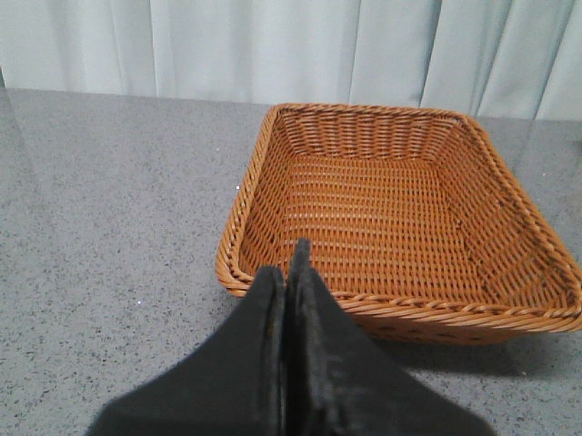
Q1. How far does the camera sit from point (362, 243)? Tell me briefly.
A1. Maybe 41.0 cm.

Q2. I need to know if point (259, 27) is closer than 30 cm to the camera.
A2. No

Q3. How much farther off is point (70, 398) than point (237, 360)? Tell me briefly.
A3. By about 21.3 cm.

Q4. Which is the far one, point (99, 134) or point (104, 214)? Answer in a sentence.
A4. Point (99, 134) lies farther out.

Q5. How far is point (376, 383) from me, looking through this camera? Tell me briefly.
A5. Somewhere near 6.3 cm.

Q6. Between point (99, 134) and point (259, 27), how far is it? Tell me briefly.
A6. roughly 28.2 cm

